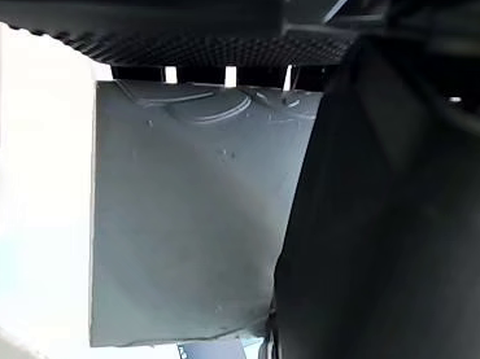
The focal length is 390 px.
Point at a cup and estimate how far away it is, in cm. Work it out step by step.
Pixel: (180, 217)
Opposite edges: (199, 340), (208, 87)
Apparent size = sqrt((208 - 199)**2 + (340 - 87)**2) = 253 px
Physical size ~ 6.3 cm
Depth = focal length * physical size / apparent size = 390 * 6.3 / 253 = 9.7 cm
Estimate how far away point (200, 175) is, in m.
0.094
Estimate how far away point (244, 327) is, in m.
0.092
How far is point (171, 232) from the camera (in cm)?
9.1
